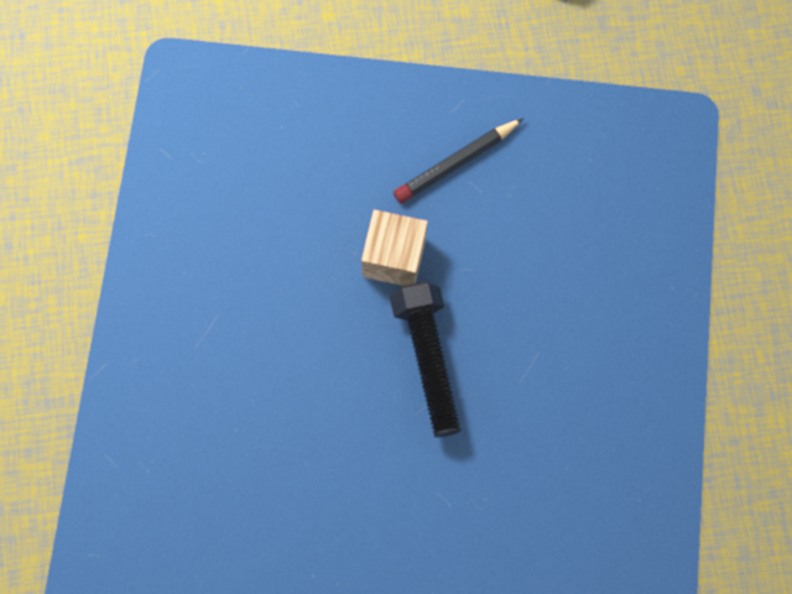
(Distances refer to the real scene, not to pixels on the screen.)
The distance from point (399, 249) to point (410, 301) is 3 cm.
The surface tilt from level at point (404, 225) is 0°.
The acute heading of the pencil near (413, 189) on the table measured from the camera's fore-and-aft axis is 55°.
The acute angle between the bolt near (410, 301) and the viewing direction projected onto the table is 13°.
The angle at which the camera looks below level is 74°.
